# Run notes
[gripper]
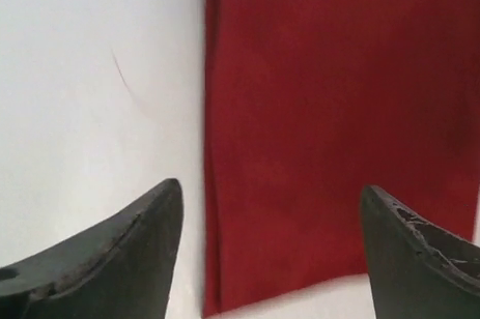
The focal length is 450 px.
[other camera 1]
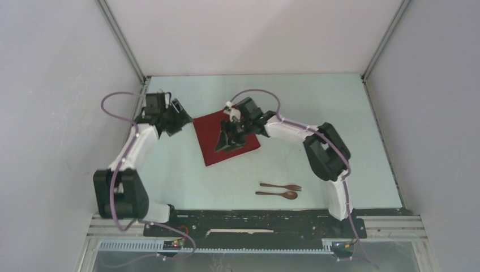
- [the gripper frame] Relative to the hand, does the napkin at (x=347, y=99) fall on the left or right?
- Right.
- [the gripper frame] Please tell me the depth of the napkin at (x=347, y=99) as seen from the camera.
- About 0.314 metres.
